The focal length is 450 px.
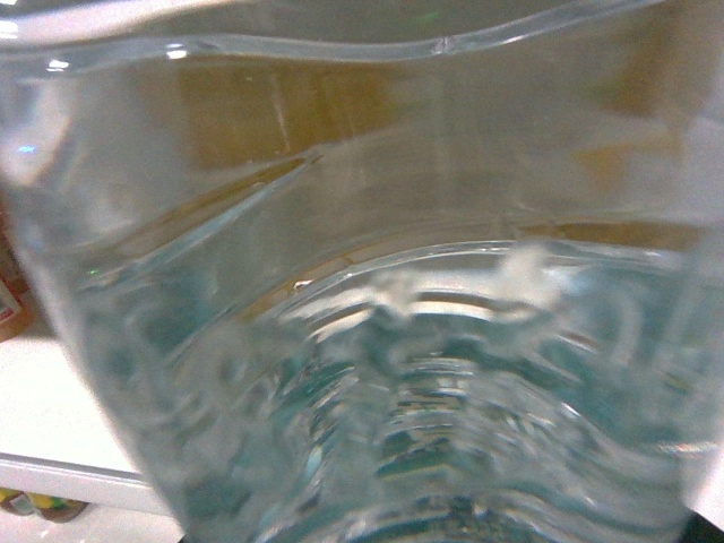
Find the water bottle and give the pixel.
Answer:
(385,341)

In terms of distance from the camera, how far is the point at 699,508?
17.8cm
